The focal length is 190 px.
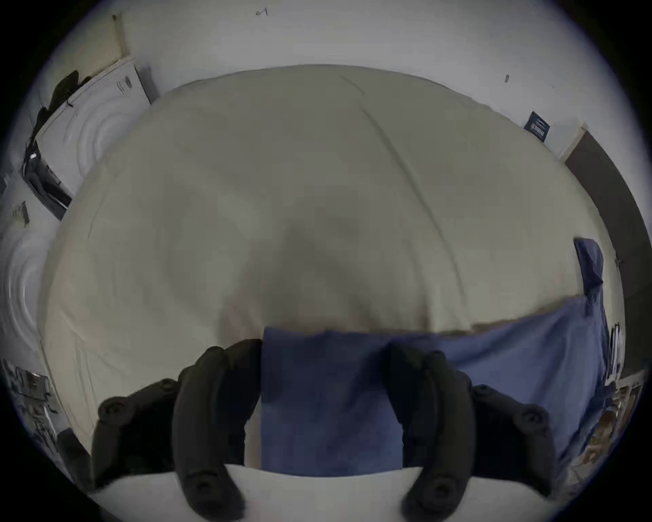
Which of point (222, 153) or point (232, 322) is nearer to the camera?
point (232, 322)

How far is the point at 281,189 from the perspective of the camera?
13.8 cm

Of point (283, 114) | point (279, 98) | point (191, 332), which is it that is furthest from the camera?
point (279, 98)

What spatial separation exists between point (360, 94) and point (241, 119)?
194mm

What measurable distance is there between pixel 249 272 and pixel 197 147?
0.188m

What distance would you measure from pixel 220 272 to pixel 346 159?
136mm

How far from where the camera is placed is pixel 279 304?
0.105 m

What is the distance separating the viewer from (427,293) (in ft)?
0.358

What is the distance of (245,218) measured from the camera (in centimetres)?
12.7

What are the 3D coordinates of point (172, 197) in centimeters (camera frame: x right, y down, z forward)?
(-14.6, -6.1, 13.8)

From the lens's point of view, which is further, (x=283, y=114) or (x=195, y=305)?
(x=283, y=114)

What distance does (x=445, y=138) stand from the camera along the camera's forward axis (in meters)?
0.191

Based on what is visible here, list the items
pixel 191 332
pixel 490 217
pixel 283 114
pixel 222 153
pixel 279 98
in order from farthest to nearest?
pixel 279 98
pixel 283 114
pixel 222 153
pixel 490 217
pixel 191 332

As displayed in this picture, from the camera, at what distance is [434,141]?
0.602 feet

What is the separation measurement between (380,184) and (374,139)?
7.3 centimetres

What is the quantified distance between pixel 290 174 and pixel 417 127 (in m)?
0.190

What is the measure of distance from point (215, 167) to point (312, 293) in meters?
0.154

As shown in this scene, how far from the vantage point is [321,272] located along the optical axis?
0.113 meters

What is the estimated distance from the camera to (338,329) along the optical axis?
0.335 ft

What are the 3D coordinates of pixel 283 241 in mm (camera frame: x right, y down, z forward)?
(-28, -13, 120)

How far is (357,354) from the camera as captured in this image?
4.05 inches

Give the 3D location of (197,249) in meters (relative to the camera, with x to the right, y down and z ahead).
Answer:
(-0.091, -0.009, 0.117)

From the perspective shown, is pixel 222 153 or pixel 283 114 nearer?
pixel 222 153
